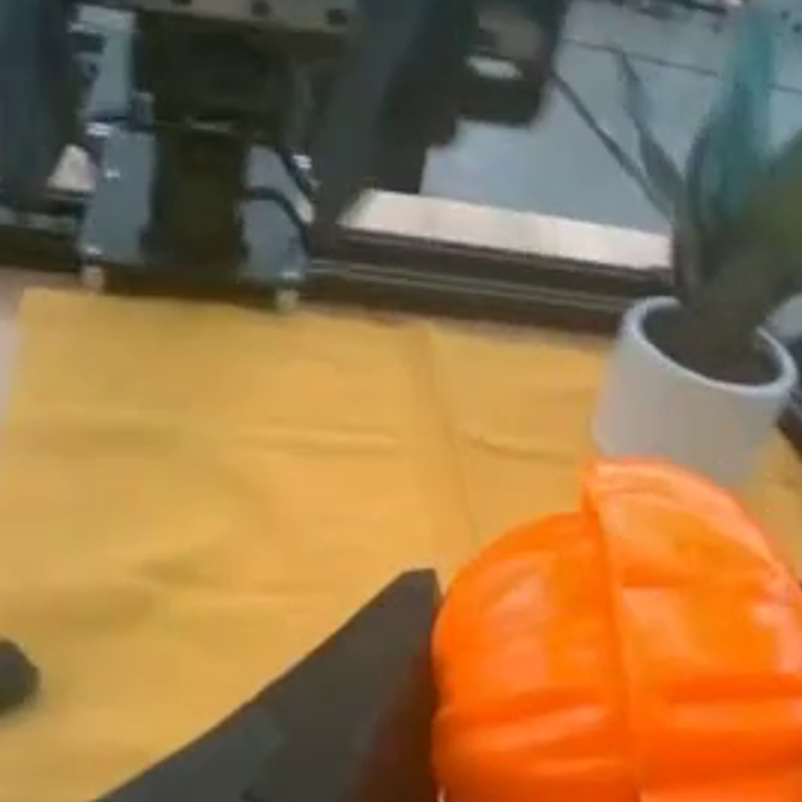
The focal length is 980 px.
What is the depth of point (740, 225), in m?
0.461
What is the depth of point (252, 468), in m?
0.462
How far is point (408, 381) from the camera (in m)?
0.557
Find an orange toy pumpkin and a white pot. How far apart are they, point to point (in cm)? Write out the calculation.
Orange toy pumpkin: pixel (641, 788), depth ≈ 7.5 cm
White pot: pixel (695, 420), depth ≈ 51.0 cm
Gap across the image ≈ 9.6 cm
Depth gap = 51.0 - 7.5 = 43.5 cm
Straight-line distance = sqrt(gap across the image^2 + depth gap^2) = sqrt(9.6^2 + 43.5^2) = 44.5 cm
